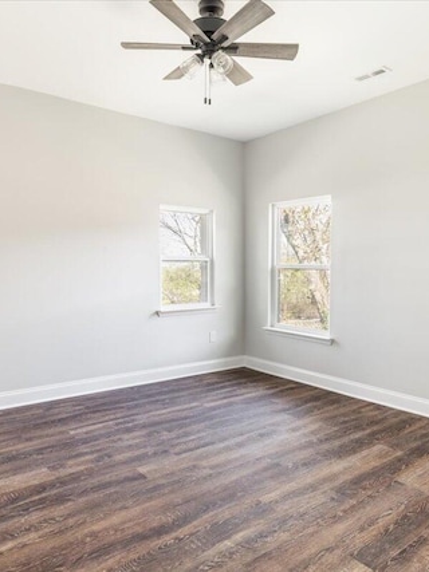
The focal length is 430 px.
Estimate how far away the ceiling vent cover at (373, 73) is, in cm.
345.3
